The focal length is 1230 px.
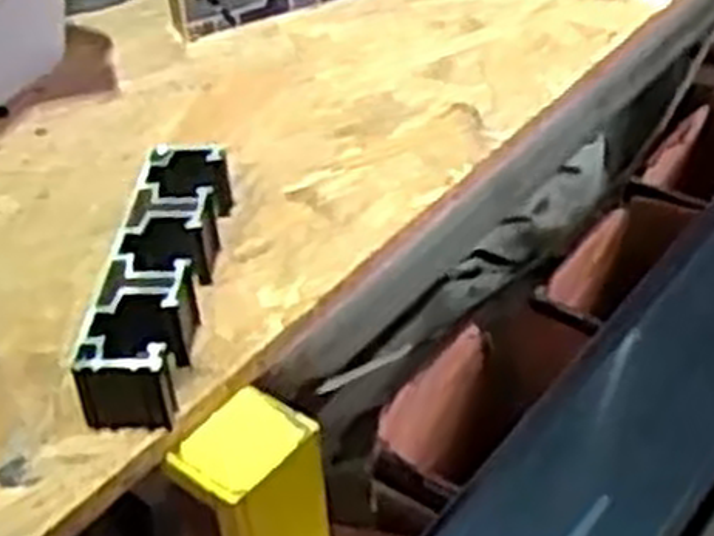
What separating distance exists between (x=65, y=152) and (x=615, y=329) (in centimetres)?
28.1

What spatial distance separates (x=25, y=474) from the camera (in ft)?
1.398

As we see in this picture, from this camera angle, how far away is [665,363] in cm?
44.2

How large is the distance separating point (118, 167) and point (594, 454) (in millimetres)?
273

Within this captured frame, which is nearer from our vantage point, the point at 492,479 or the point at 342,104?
the point at 492,479

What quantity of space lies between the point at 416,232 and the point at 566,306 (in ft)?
1.957

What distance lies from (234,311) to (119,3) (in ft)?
0.954

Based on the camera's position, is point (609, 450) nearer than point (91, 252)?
Yes

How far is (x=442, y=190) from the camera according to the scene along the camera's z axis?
541 millimetres

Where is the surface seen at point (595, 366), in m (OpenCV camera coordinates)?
(0.085, 0.035, 0.440)

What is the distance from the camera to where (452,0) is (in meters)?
0.681

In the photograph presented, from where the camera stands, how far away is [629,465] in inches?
16.09

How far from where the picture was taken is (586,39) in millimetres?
639

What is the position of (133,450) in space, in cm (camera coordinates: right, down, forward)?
(-7.7, 6.3, 43.0)

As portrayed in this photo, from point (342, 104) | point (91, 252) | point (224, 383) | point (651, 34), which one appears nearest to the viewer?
point (224, 383)

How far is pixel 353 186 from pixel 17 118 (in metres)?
0.186

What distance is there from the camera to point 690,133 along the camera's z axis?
4.224 feet

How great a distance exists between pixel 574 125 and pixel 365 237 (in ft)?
0.528

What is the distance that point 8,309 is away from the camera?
0.494m

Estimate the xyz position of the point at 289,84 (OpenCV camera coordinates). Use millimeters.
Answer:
(-34, -93, 620)

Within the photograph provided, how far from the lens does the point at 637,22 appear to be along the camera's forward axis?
2.134ft

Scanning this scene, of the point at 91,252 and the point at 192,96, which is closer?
the point at 91,252

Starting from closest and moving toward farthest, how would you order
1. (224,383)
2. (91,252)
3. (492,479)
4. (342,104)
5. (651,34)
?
(492,479)
(224,383)
(91,252)
(342,104)
(651,34)
